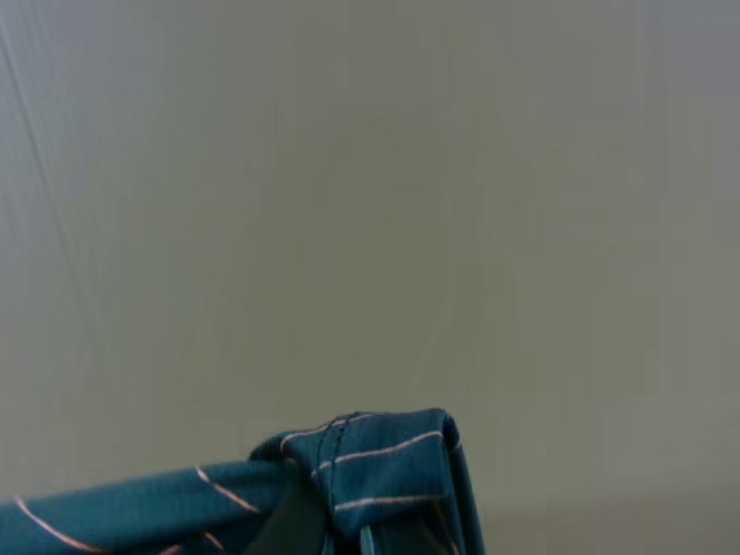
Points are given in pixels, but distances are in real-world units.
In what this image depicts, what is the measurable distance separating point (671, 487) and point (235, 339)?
1.075 ft

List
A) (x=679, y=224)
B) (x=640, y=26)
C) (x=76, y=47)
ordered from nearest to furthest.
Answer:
(x=76, y=47)
(x=640, y=26)
(x=679, y=224)

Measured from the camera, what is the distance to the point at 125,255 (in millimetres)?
316

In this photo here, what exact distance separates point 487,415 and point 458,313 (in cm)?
7.6

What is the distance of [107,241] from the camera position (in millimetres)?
313

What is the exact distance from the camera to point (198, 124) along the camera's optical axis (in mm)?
301

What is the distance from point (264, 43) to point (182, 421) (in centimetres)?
25.4

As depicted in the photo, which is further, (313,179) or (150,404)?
(150,404)

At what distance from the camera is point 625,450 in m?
0.361

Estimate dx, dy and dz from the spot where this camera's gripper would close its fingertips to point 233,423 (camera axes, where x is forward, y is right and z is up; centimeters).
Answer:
(24.8, -9.0, -6.7)

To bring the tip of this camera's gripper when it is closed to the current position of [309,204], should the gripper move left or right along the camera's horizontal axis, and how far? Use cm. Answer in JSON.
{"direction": "left", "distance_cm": 3.4}

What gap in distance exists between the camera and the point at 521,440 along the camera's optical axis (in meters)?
0.356

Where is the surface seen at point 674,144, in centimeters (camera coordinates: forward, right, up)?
(32.2, 19.1, 8.4)

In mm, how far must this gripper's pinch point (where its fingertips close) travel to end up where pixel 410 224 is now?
240

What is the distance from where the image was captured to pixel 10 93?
29.1 centimetres

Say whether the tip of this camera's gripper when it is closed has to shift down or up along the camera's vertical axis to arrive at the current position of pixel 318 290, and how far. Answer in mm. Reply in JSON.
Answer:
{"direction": "up", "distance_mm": 26}

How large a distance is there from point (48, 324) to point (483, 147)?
30.8cm

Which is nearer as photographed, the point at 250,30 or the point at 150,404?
the point at 250,30

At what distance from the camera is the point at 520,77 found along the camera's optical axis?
309 mm

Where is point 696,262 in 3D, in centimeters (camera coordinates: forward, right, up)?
(33.8, 21.4, 1.0)

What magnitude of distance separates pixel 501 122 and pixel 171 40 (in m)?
0.206

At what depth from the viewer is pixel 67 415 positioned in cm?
33.7

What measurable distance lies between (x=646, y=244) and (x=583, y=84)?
0.111 m

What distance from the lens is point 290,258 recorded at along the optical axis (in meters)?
0.322

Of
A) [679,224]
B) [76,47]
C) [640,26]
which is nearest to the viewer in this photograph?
[76,47]

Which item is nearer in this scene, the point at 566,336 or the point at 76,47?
the point at 76,47

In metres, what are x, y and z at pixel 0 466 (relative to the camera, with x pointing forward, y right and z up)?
(0.342, -0.265, -0.136)
